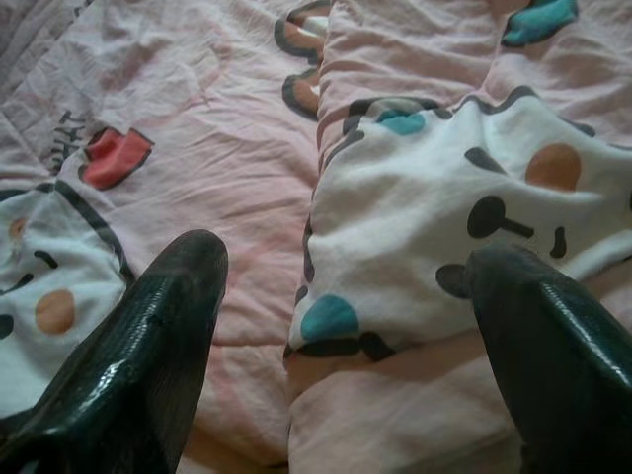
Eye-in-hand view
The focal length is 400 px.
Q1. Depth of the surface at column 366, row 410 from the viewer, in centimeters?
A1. Its depth is about 17.9 centimeters.

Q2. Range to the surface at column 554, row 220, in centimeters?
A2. Roughly 19.2 centimeters from the viewpoint.

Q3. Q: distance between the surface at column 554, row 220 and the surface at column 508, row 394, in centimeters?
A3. That's roughly 13.9 centimeters.

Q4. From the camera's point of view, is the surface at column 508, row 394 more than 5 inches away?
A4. no

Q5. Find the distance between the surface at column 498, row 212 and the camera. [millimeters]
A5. 186 millimeters.

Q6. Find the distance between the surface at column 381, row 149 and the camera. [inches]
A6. The depth is 8.7 inches.

